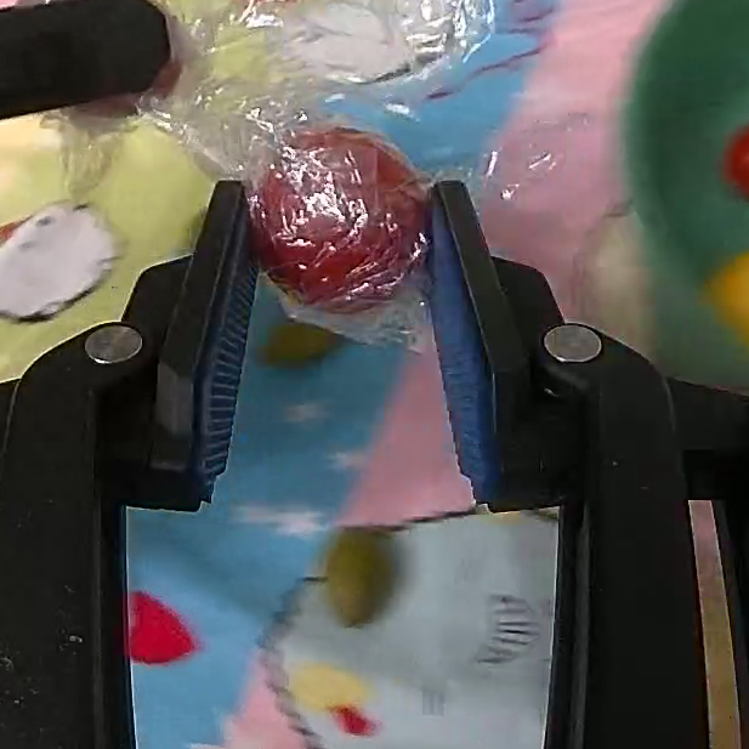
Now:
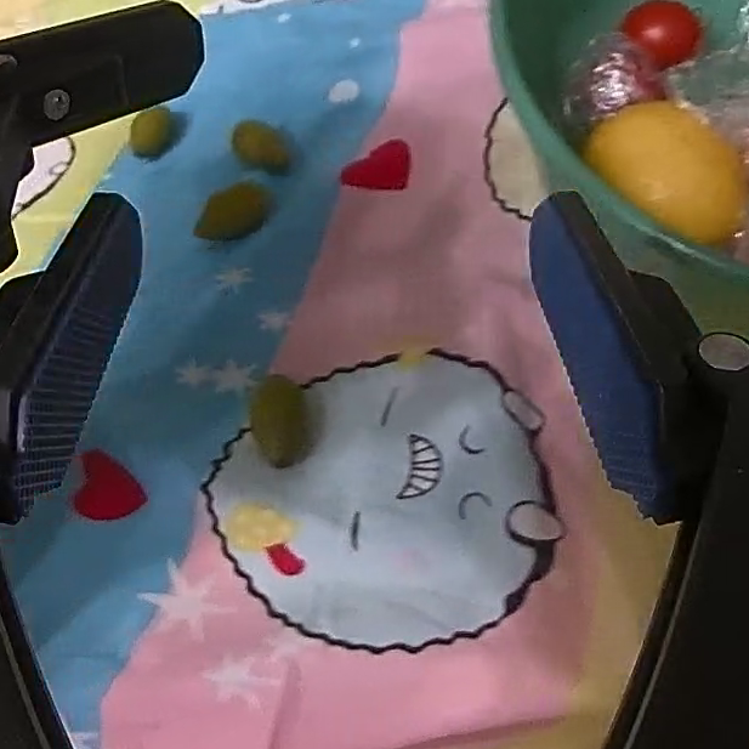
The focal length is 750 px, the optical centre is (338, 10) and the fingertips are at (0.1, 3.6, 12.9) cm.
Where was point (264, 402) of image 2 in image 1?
[335, 555]
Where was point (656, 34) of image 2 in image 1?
out of view
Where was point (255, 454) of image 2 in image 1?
[325, 611]
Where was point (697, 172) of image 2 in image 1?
out of view
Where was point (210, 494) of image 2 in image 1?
[269, 649]
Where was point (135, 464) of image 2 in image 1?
[185, 610]
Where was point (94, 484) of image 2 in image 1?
[142, 627]
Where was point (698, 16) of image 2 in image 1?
out of view
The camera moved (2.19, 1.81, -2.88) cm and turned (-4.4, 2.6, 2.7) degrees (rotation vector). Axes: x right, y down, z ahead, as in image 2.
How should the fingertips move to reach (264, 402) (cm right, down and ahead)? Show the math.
Same point in image 1: (335, 555)
Lens distortion: too large to triangulate
Depth by eye ≈ 21.2 cm
Right of the camera ≈ -2.3 cm
Down from the camera ≈ 12.3 cm
Offset = (right, down, depth) − fingertips = (-2.3, 12.3, 21.2) − (0.1, 3.6, 12.9) = (-2.4, 8.7, 8.3) cm
Would closing now pinch that exact spot? no
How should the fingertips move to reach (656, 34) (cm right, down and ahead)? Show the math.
Same point in image 1: out of view, so can't triangulate
Depth by eye ≈ 26.9 cm
Right of the camera ≈ 12.2 cm
Down from the camera ≈ 0.9 cm
Offset = (right, down, depth) − fingertips = (12.2, 0.9, 26.9) − (0.1, 3.6, 12.9) = (12.1, -2.7, 14.0) cm
Would closing now pinch that exact spot? no
